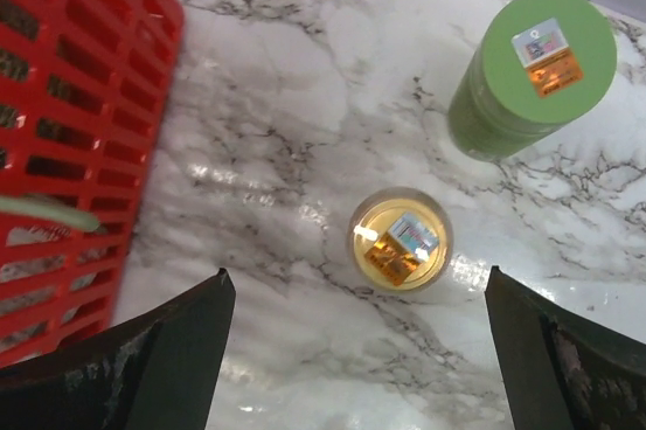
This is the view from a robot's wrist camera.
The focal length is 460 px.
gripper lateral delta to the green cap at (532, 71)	63 millimeters to the right
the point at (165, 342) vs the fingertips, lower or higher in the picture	lower
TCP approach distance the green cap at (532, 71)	68 millimeters
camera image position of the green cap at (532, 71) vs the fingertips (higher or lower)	higher
